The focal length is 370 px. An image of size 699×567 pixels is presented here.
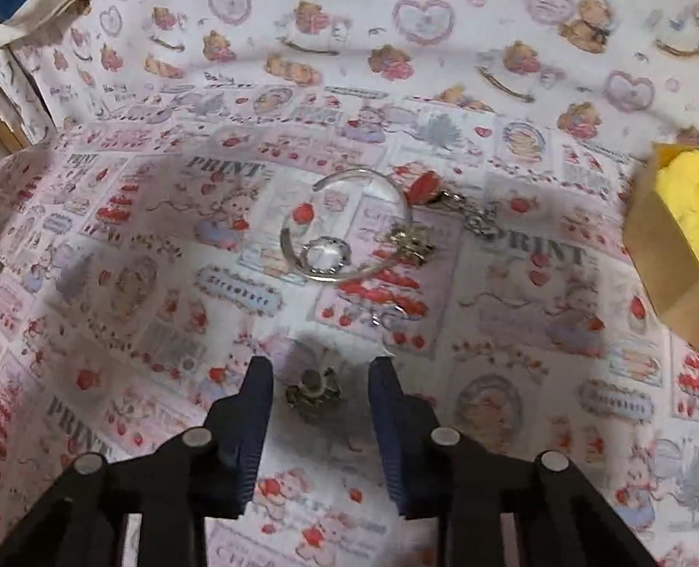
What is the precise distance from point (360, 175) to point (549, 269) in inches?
4.23

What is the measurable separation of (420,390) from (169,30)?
310mm

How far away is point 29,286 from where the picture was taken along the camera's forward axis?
180mm

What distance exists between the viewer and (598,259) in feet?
0.513

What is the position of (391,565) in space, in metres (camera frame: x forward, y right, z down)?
(0.102, 0.017, 0.099)

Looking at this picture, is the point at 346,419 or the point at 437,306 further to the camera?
the point at 437,306

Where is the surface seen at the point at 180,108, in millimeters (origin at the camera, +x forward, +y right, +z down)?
(255, -136, -143)

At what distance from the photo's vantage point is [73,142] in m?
0.269

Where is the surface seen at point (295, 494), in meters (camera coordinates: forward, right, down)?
(0.117, -0.018, 0.077)

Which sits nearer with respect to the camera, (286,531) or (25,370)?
(286,531)

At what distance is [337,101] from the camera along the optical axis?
0.229 metres

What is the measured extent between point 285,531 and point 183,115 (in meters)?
0.281

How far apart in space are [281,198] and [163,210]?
71 mm

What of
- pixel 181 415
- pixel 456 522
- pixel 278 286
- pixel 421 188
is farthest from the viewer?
pixel 421 188

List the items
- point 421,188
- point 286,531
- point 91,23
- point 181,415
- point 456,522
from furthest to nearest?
point 91,23 > point 421,188 > point 181,415 > point 286,531 > point 456,522

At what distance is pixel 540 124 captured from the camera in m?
0.207

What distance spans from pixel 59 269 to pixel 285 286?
6.28 inches

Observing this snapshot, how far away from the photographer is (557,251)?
0.160m

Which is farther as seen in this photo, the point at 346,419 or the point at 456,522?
the point at 346,419

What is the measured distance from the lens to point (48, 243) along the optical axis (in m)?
0.198

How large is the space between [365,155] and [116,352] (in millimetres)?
169

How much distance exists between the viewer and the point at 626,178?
183mm

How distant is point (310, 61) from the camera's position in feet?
0.750
